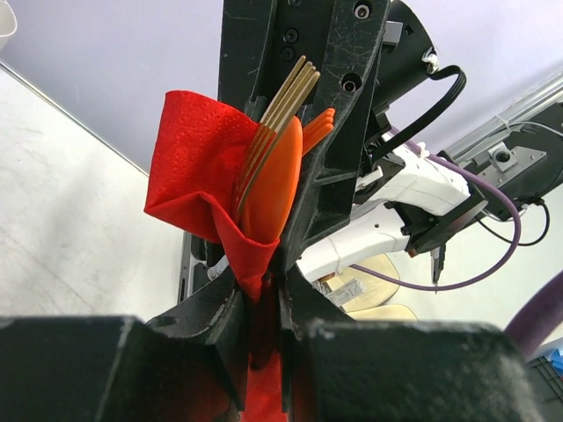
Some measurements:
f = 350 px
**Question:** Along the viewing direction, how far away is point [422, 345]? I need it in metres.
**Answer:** approx. 0.032 m

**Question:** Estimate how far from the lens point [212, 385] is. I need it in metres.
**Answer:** approx. 0.061 m

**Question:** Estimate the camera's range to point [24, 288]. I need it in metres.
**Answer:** approx. 0.343 m

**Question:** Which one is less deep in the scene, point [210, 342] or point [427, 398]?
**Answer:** point [427, 398]

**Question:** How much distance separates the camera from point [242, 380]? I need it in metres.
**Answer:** approx. 0.101 m

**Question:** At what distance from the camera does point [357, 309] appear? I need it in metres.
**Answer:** approx. 2.246 m

